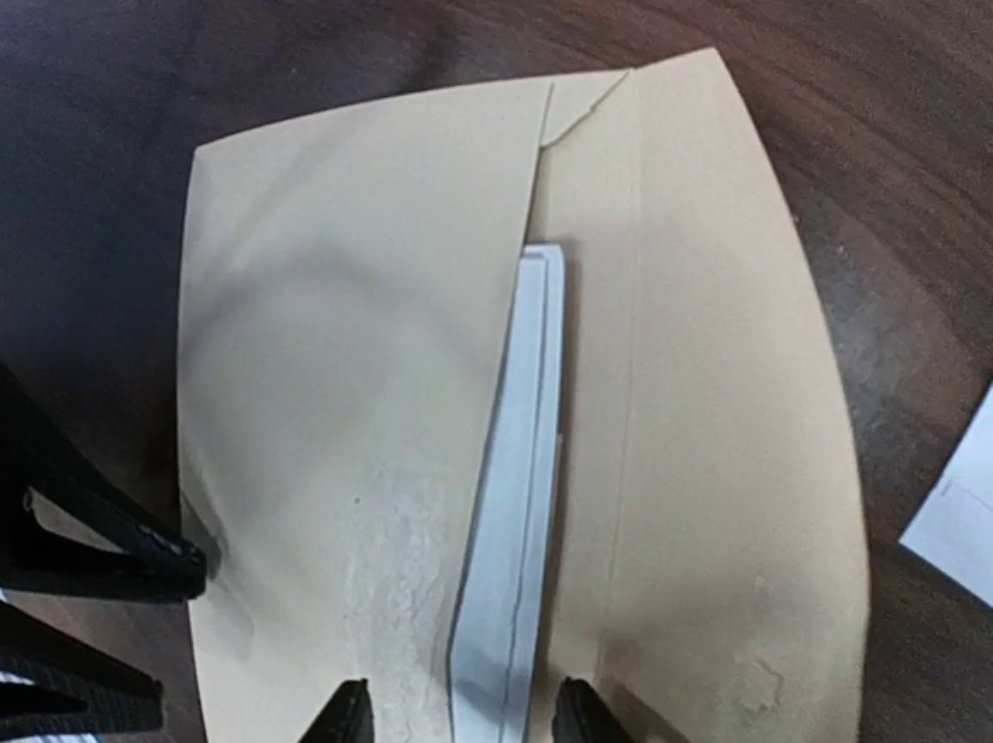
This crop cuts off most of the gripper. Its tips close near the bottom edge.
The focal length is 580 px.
<question>How far is it, along the gripper's heading, from the fingertips to the envelope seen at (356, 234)? I need it in mm. Format: JSON</question>
<answer>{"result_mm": 55}</answer>
<question>With depth held fixed, what translation aligns the gripper with the envelope? I need it in mm. Format: JSON Use signs: + is right and up.</question>
<answer>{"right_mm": -22, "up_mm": 72}</answer>
